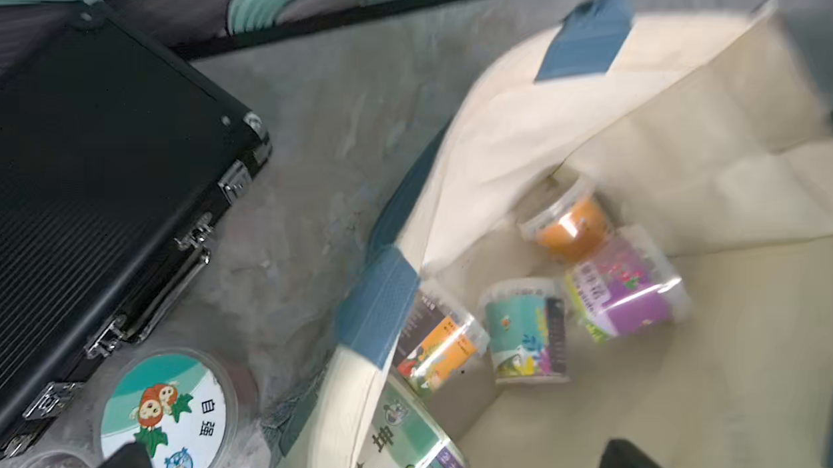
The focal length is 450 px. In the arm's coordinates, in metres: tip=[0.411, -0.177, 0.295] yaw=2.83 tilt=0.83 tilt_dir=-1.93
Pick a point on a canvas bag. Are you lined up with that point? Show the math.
Canvas bag: pixel (802, 242)
Where the gripper would land if lowered vertically: (365, 425)
Gap right in the image ~ 0.247 m
Gap up in the image ~ 0.082 m
Image right, in the arm's axes = (cos(yaw), sin(yaw)) = (cos(2.83), sin(2.83)) = (-0.952, 0.307)
Image up, in the arm's axes = (-sin(yaw), cos(yaw)) = (-0.307, -0.952)
Move = gap right * image right + gap up * image up = 0.247 * (-0.952, 0.307) + 0.082 * (-0.307, -0.952) = (-0.260, -0.002) m
New position = tip + move = (0.411, -0.177) + (-0.260, -0.002) = (0.151, -0.179) m
Length of the move = sqrt((-0.260)**2 + (-0.002)**2) = 0.260 m
Lined up (within 0.02 m)? 0.260 >= 0.02, so no
